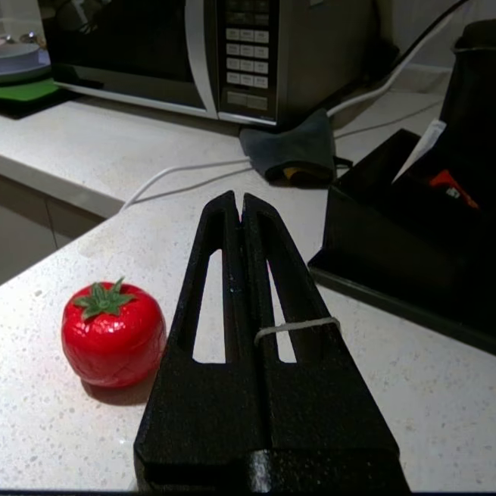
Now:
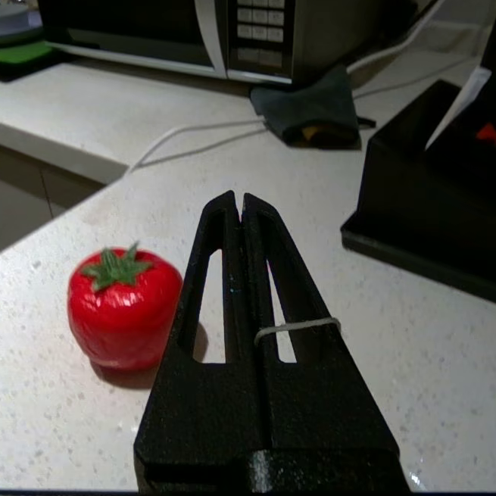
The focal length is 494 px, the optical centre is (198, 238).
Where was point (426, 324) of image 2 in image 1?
[377, 351]
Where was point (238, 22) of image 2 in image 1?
[227, 69]
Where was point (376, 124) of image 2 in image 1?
[352, 165]
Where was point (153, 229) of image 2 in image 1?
[143, 261]
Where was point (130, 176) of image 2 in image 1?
[125, 212]
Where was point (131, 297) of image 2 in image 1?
[114, 325]
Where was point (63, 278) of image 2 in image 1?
[61, 306]
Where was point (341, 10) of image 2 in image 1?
[324, 58]
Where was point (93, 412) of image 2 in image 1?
[81, 424]
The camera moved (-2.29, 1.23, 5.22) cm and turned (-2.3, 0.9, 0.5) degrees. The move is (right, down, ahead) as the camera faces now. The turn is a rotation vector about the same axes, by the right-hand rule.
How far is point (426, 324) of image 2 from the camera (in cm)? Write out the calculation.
In image 1: (377, 351)
Lens distortion: small
With the camera's turn undone = (377, 351) rotated by (2.3, -0.9, -0.5) degrees = (368, 328)
Disparity in x = 368 - 426 = -58 px
Pixels from centre = 368 - 198 = 170 px
Depth = (focal length * move right - pixels from centre * move ahead) / disparity = (494 * (-2.29) - 170 * 5.22) / (-58) = (-1131.26 - 887.4) / (-58) = -2018.66 / (-58) = 34.8 cm
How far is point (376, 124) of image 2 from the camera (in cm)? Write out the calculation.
In image 1: (352, 165)
Lens distortion: small
With the camera's turn undone = (352, 165) rotated by (2.3, -0.9, -0.5) degrees = (344, 144)
Disparity in x = 344 - 376 = -32 px
Pixels from centre = 344 - 198 = 146 px
Depth = (focal length * move right - pixels from centre * move ahead) / disparity = (494 * (-2.29) - 146 * 5.22) / (-32) = (-1131.26 - 762.12) / (-32) = -1893.38 / (-32) = 59.2 cm
